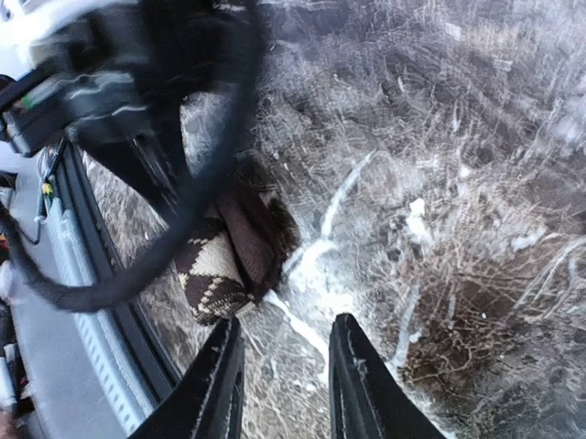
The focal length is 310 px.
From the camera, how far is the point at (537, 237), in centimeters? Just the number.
9.4

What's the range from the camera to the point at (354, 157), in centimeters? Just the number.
13.8

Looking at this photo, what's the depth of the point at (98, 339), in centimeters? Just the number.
24.9

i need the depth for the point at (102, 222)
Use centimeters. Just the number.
26.3

